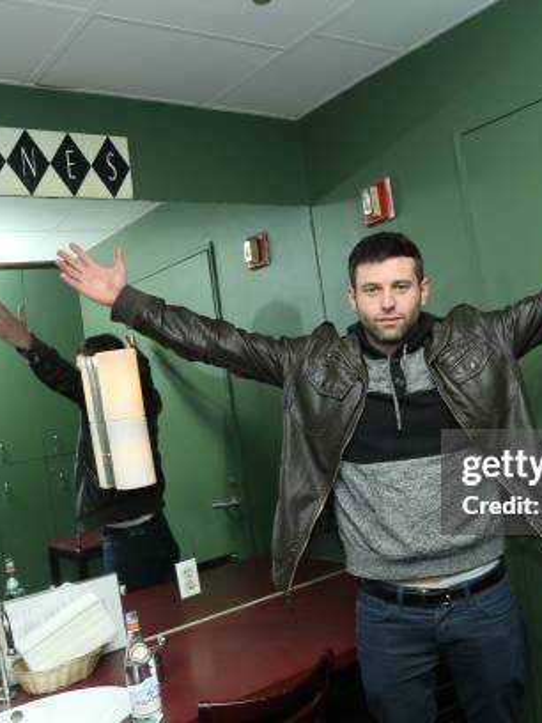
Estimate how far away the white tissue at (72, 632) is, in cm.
207.6
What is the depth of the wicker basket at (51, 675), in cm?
201.4
